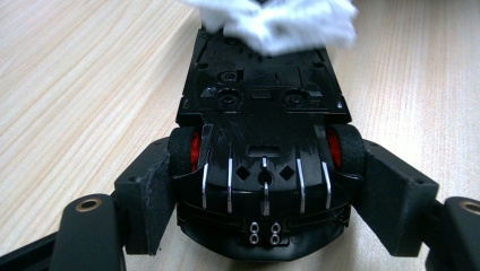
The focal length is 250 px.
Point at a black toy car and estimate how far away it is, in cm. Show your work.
Pixel: (267, 150)
Endpoints: (170, 136), (364, 167)
Size in pixels = sqrt((364 - 170)**2 + (167 - 136)**2) = 196 px
Real size ~ 6.2 cm
Depth = focal length * real size / size in pixels = 250 * 6.2 / 196 = 7.9 cm
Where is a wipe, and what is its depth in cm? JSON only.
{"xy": [282, 26], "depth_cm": 10.5}
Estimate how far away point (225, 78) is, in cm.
9.4
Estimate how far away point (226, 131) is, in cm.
7.9
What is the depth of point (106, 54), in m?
0.19
